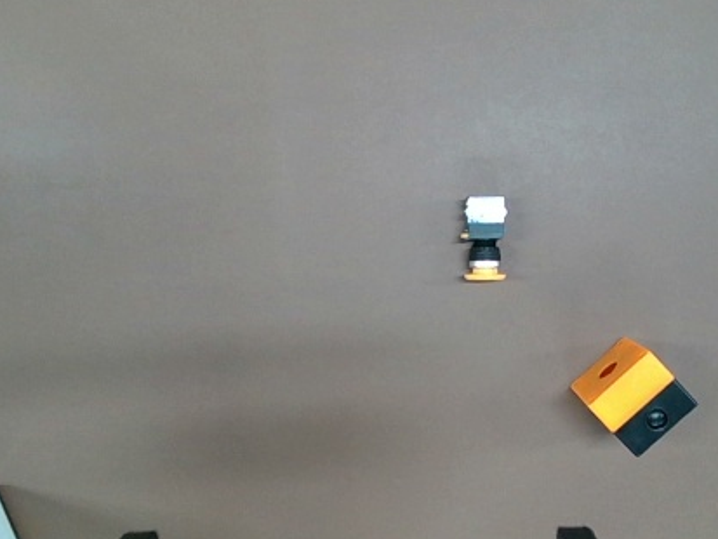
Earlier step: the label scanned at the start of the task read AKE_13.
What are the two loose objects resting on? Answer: They are both resting on a plain brownish-grey surface.
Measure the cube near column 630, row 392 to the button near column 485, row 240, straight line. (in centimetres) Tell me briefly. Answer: The distance is about 18.3 cm.
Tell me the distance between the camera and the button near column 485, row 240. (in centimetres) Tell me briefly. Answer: Around 61.2 cm.
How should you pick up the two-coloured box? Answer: Turn the gripper to match its angle, then grip opposite sides.
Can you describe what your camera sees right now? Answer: I see a plain brownish-grey surface with two separate objects on its right side. One is a small part with a whitish block, a dark middle and a yellow-orange cap, and the other is a yellow-orange and black box. Dark tips show at the bottom edge, and a bit of something pale is in the lower left corner.
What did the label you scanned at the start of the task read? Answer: The label read AKE_13.
